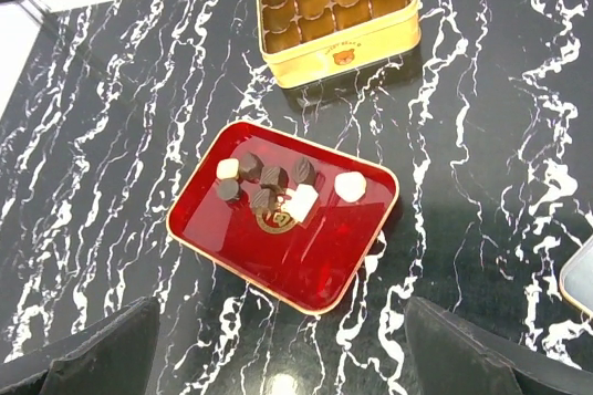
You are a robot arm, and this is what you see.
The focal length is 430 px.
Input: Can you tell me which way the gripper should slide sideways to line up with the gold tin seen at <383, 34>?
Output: right
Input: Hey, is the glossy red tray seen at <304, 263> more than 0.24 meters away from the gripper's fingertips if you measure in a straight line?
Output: yep
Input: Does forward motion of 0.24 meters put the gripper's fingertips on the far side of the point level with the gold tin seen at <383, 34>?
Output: nope
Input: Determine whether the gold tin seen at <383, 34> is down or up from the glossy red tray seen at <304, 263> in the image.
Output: up
